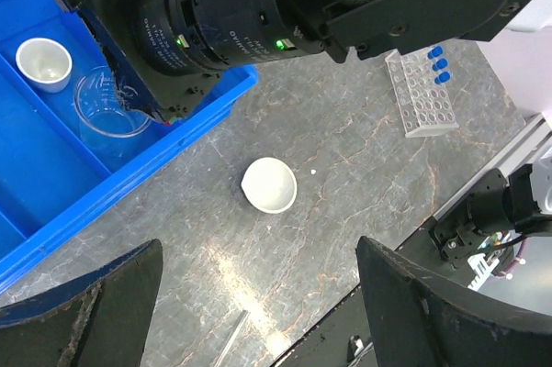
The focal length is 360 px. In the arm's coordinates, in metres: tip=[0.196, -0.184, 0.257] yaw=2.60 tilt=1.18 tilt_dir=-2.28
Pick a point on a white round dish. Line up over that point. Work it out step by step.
White round dish: pixel (269, 183)
Where the gripper would land: (175, 279)
Gap right in the picture ≈ 0.099 m
Gap up in the picture ≈ 0.110 m
Picture right, in the arm's axes = (cos(yaw), sin(yaw)) = (cos(2.60), sin(2.60)) = (-0.857, 0.516)
Picture up, in the arm's axes = (-sin(yaw), cos(yaw)) = (-0.516, -0.857)
Move = gap right × picture right + gap up × picture up = 0.099 × (-0.857, 0.516) + 0.110 × (-0.516, -0.857) = (-0.142, -0.043) m
New position = tip + move = (0.196, -0.184) + (-0.142, -0.043) = (0.054, -0.227) m
Length of the move = √((-0.142)² + (-0.043)²) = 0.148 m
Lined up already (within 0.02 m)? 0.148 ≥ 0.02, so no
